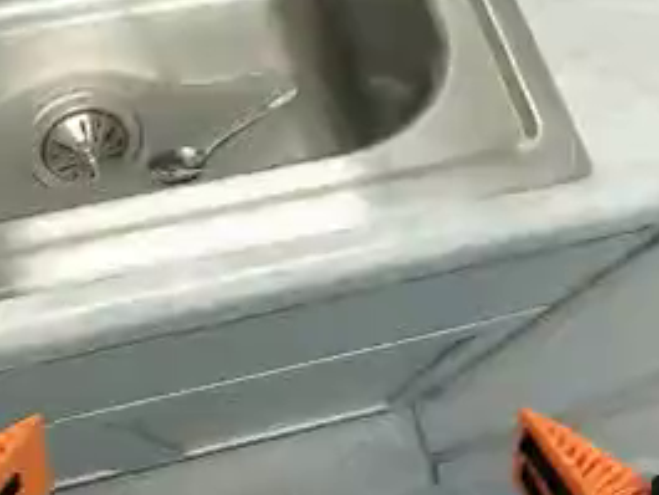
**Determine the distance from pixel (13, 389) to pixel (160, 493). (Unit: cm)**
79 cm

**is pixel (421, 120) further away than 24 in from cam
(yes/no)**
no

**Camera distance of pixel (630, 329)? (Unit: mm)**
477 mm

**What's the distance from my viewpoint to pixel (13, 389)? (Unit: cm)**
33 cm

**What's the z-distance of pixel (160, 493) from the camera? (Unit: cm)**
102 cm

